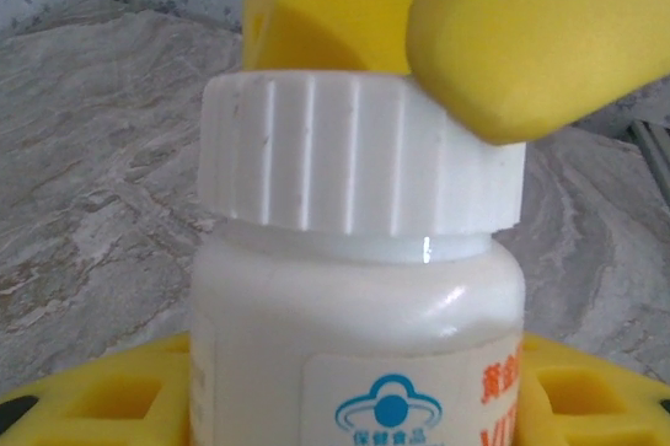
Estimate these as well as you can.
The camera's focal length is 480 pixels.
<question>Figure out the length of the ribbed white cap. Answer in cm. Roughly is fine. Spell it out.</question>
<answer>four centimetres</answer>
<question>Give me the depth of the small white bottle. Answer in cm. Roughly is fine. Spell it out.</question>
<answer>five centimetres</answer>
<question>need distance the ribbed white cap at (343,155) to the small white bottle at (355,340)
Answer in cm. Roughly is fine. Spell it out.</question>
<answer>two centimetres</answer>
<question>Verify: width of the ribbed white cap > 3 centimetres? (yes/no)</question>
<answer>no</answer>
